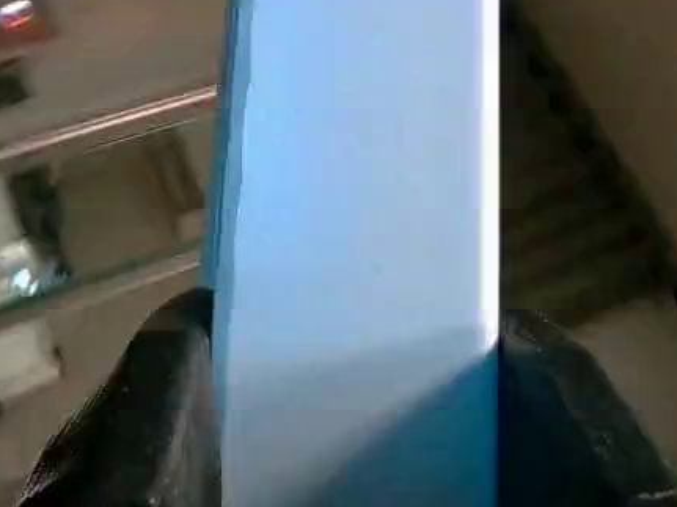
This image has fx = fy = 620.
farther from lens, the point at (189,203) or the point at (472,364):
point at (189,203)
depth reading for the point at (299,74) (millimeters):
97
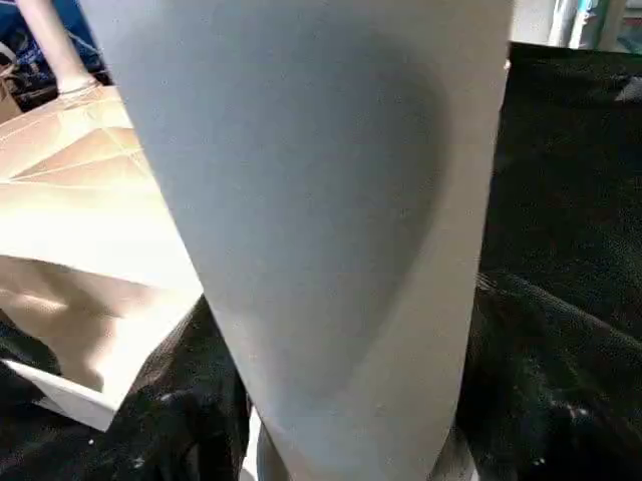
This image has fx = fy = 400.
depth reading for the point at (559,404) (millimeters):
57
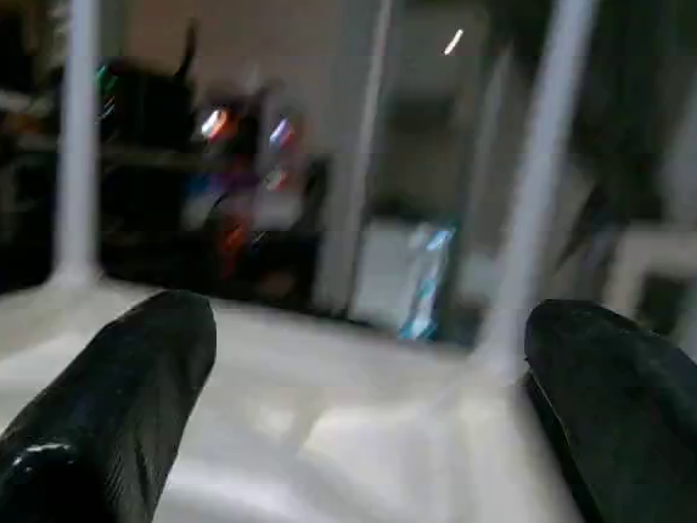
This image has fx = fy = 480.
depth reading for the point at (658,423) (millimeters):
68
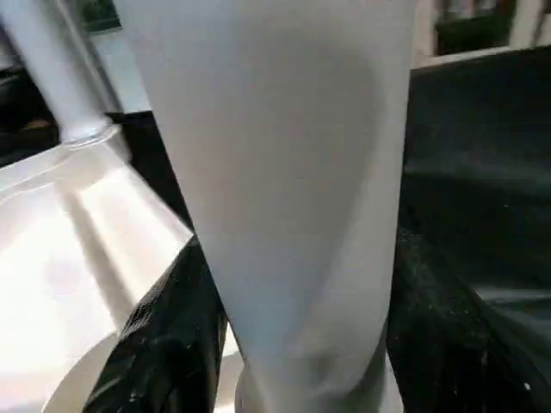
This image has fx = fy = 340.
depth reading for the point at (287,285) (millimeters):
60
